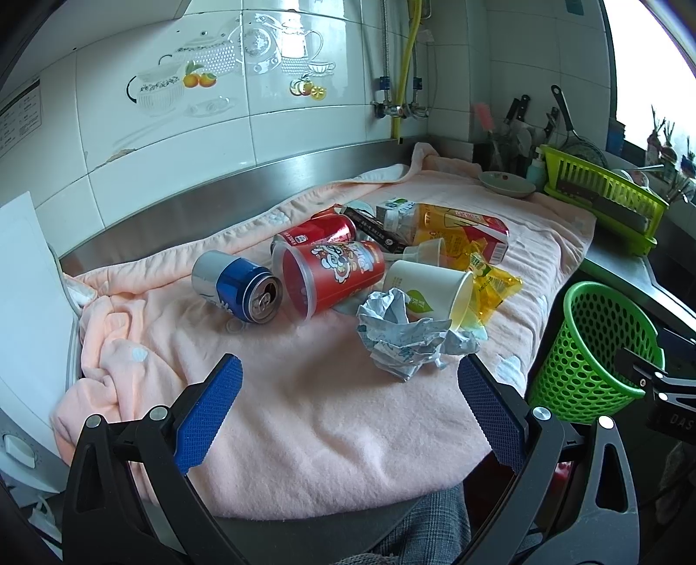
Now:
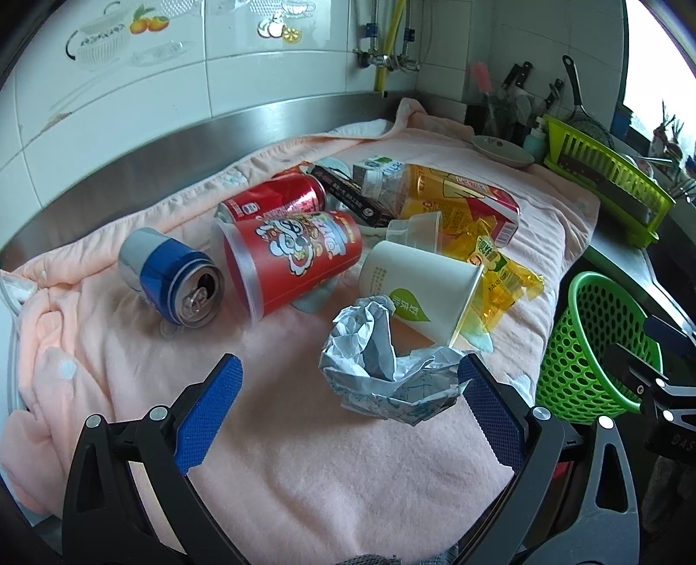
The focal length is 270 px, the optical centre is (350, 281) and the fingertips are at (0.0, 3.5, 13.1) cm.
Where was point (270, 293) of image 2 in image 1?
[321, 295]
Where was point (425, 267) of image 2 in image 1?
[429, 274]
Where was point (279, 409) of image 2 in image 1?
[324, 377]
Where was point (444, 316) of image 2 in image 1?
[442, 305]
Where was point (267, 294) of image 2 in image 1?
[319, 295]
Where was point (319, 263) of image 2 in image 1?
[354, 275]
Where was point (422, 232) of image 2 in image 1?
[429, 255]
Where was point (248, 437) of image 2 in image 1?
[300, 396]
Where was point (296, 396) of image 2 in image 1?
[336, 368]
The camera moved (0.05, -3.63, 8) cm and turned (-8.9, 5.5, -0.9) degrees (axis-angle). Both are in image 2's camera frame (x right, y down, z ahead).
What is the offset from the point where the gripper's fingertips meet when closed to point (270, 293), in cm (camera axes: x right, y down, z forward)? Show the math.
Match in image 1: (321, 295)
Lens distortion: small
With the camera's turn undone = (321, 295) rotated by (8.9, -5.5, 0.9) degrees = (294, 252)
Parallax in y = 252 − 293 = -41 px
Pixels from centre = 252 − 281 = -29 px
Depth = (focal length × move down − pixels from centre × move ahead) / parallax = (270 × (-3.63) − (-29) × 8) / (-41) = (-980.1 − (-232)) / (-41) = -748.1 / (-41) = 18.2 cm
Right of the camera ≈ -5.6 cm
Down from the camera ≈ 0.9 cm
Offset = (right, down, depth) − fingertips = (-5.6, 0.9, 18.2) − (0.0, 3.5, 13.1) = (-5.6, -2.6, 5.1) cm
Between the fingers? no
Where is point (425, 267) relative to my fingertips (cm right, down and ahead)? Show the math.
Match in image 1: (429, 274)
Lens distortion: small
With the camera's turn undone = (429, 274) rotated by (8.9, -5.5, 0.9) degrees = (403, 233)
Parallax in y = 233 − 267 = -34 px
Pixels from centre = 233 − 281 = -48 px
Depth = (focal length × move down − pixels from centre × move ahead) / parallax = (270 × (-3.63) − (-48) × 8) / (-34) = (-980.1 − (-384)) / (-34) = -596.1 / (-34) = 17.5 cm
Right of the camera = (x − centre x) × depth / focal length = (425 − 350) × 17.5 / 270 = 4.9 cm
Down from the camera = (y − centre y) × depth / focal length = (267 − 281) × 17.5 / 270 = -0.9 cm
Offset = (right, down, depth) − fingertips = (4.9, -0.9, 17.5) − (0.0, 3.5, 13.1) = (4.9, -4.4, 4.4) cm
Between the fingers? no
